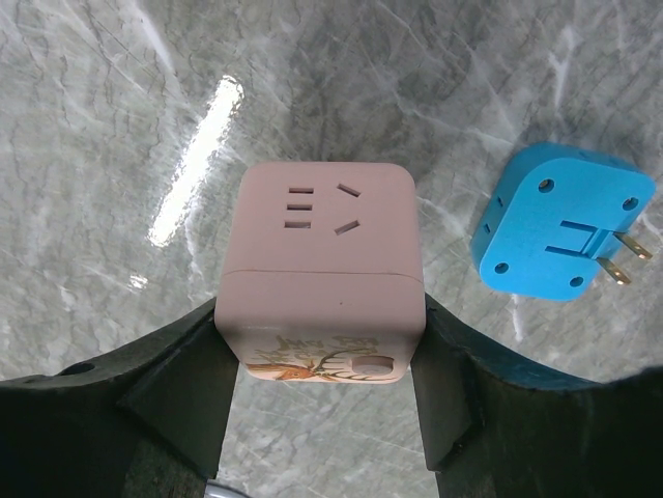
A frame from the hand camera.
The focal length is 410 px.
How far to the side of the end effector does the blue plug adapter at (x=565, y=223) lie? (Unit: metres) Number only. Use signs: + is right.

0.096

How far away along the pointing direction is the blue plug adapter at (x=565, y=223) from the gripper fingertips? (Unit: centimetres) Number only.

3.1

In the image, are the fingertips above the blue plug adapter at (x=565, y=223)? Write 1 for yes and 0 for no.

0

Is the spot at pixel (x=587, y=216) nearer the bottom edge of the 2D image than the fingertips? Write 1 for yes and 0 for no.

0

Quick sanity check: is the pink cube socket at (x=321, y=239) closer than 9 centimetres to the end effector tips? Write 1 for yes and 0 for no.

1

